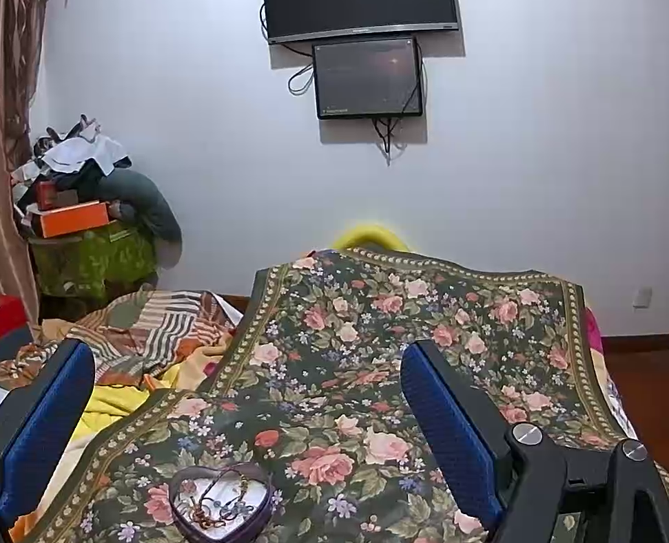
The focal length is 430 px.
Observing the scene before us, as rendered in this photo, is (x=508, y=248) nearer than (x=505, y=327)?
No

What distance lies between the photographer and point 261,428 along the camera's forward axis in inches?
18.85

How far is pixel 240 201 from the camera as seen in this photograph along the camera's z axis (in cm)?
177.1

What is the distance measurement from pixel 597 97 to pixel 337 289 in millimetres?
1298

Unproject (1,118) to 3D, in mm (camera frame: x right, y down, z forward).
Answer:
(-1541, -714, 1452)

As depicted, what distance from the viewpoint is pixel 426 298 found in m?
0.909

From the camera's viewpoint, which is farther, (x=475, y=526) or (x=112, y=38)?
(x=112, y=38)

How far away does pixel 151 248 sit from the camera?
1873mm

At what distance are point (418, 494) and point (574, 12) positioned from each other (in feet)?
5.498

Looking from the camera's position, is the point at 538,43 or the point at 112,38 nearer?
the point at 538,43

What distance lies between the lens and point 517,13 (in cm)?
127.9

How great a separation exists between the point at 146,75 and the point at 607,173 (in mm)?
2027

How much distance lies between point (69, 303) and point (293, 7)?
1592mm

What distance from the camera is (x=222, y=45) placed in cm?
155.1

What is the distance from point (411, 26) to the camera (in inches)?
52.31

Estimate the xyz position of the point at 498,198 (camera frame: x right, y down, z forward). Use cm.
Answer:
(64.1, -26.2, 154.2)

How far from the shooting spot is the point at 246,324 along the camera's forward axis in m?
0.835

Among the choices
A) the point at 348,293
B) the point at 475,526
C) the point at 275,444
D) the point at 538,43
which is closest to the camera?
the point at 475,526

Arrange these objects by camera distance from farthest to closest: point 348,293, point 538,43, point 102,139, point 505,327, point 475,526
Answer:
point 102,139 > point 538,43 > point 348,293 > point 505,327 > point 475,526

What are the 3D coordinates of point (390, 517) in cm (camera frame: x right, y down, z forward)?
(6.6, 23.9, 36.6)

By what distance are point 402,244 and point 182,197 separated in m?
0.993

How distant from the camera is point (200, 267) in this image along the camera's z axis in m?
1.922

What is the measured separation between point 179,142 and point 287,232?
63.2 centimetres
